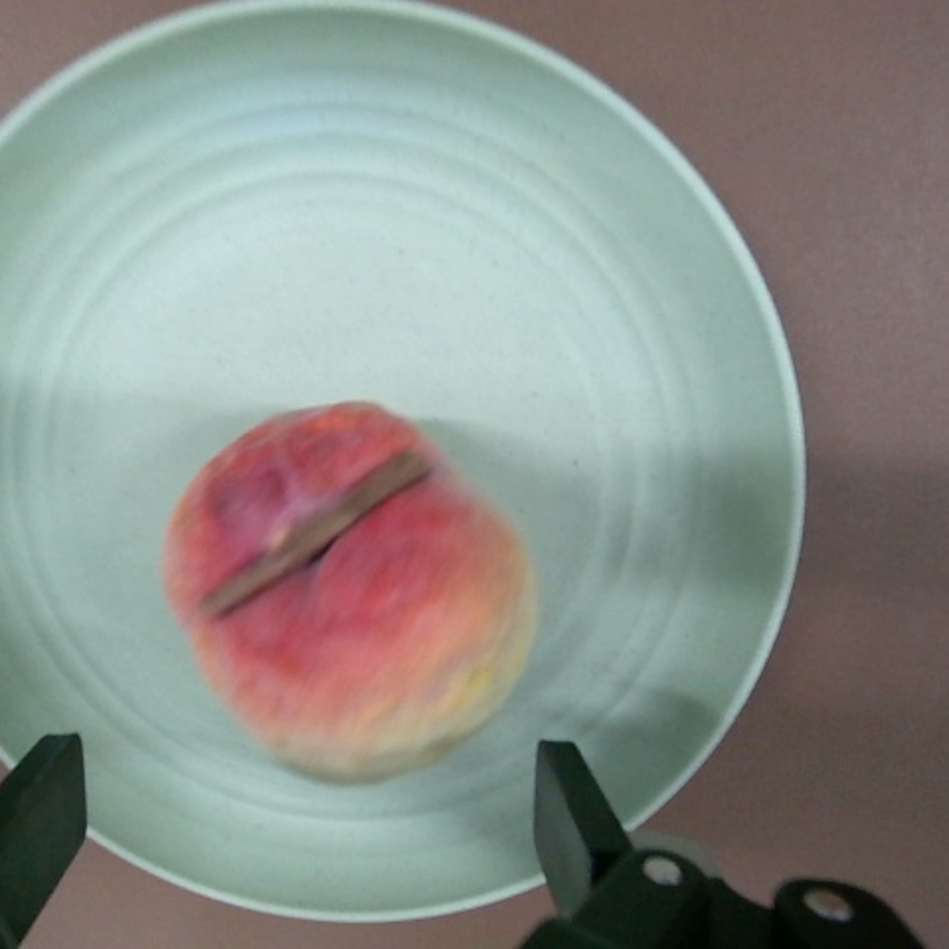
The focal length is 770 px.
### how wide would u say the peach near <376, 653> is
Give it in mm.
Around 88 millimetres, I'd say.

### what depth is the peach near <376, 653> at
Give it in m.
It's 0.164 metres away.

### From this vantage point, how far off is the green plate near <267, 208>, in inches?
I'd estimate 7.7 inches.

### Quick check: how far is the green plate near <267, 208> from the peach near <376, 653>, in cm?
Roughly 11.4 centimetres in a straight line.

